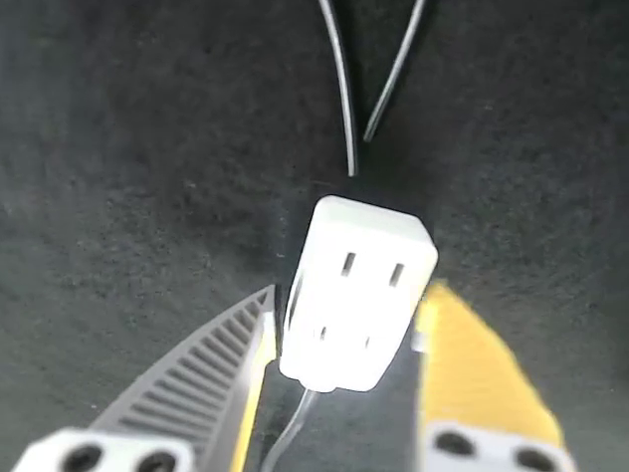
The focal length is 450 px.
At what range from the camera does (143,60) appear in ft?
0.366

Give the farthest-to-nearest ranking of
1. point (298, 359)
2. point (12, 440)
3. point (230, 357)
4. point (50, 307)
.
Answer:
1. point (12, 440)
2. point (50, 307)
3. point (298, 359)
4. point (230, 357)

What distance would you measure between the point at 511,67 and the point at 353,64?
0.038 meters

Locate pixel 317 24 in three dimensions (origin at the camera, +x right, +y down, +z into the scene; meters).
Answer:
(0.001, -0.050, 0.108)

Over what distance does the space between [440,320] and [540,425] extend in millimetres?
37

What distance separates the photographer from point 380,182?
0.125 meters

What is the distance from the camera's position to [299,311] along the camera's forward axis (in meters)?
0.116

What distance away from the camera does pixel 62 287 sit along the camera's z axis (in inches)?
5.50

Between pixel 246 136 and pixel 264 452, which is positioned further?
pixel 264 452

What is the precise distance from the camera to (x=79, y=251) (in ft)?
0.441

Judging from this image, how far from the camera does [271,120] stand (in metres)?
0.118

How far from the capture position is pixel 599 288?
139 mm

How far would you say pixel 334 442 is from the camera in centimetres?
16.8

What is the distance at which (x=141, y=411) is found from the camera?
0.082 m

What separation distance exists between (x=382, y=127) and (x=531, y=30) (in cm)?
4.1

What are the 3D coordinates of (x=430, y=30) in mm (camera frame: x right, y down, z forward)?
(28, -49, 109)

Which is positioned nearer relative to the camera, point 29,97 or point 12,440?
point 29,97

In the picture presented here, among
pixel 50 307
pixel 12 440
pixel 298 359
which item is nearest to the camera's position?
pixel 298 359

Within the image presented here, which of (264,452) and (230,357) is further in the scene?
(264,452)

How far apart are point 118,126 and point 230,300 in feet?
0.196

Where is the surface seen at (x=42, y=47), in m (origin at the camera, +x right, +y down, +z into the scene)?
(-0.067, -0.047, 0.110)

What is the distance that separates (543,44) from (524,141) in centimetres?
2.4

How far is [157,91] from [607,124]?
0.116m
